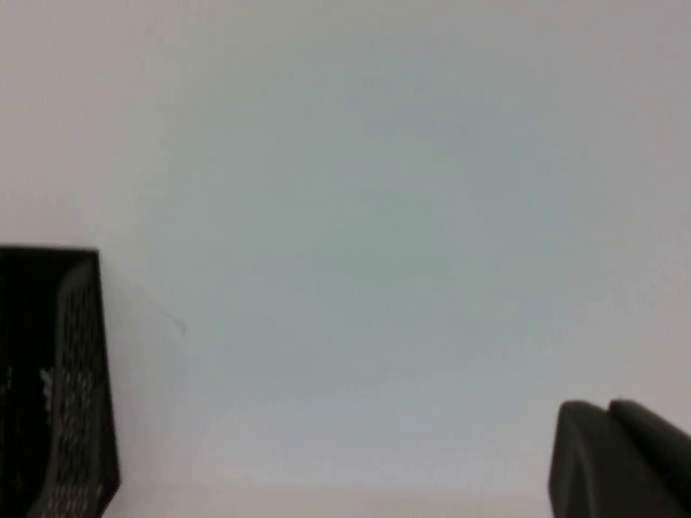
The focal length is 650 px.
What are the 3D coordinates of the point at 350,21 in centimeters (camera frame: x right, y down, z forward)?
(0.6, -19.6, 51.1)

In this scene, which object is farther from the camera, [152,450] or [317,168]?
[152,450]

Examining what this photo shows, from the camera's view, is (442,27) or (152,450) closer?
(442,27)

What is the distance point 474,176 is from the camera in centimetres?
54.6

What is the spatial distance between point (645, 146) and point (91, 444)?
0.54 meters

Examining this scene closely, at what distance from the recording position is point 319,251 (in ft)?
1.88

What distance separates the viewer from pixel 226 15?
0.51 m

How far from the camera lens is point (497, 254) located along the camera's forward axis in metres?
0.57

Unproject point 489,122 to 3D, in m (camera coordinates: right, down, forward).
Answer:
(0.119, -0.122, 0.532)

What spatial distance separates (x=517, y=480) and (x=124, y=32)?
53.6 cm

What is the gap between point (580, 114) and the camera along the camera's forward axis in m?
0.53

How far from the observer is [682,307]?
579mm

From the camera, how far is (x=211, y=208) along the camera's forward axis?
1.857 feet

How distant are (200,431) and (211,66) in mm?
340

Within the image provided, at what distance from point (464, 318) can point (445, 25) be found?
0.813ft

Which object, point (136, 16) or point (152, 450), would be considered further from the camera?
point (152, 450)

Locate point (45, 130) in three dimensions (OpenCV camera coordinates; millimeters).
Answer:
(-247, -120, 549)

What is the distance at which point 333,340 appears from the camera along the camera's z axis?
60.2 centimetres

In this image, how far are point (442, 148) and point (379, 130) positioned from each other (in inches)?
2.11

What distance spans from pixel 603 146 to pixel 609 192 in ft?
0.13

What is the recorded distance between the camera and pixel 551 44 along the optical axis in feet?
1.68
